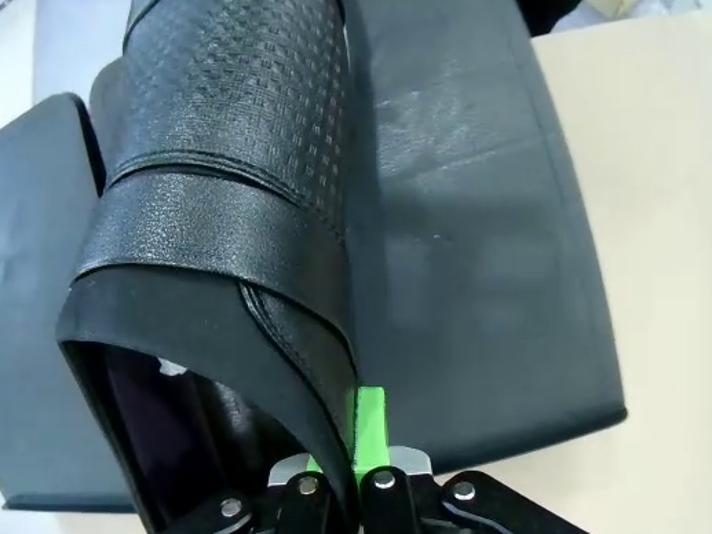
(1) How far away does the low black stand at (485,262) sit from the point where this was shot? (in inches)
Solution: approximately 8.5 inches
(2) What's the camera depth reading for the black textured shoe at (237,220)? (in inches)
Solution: approximately 3.9 inches
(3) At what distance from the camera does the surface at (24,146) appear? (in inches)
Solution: approximately 9.3 inches
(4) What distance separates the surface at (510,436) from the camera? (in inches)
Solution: approximately 9.0 inches
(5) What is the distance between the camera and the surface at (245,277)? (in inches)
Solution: approximately 3.7 inches
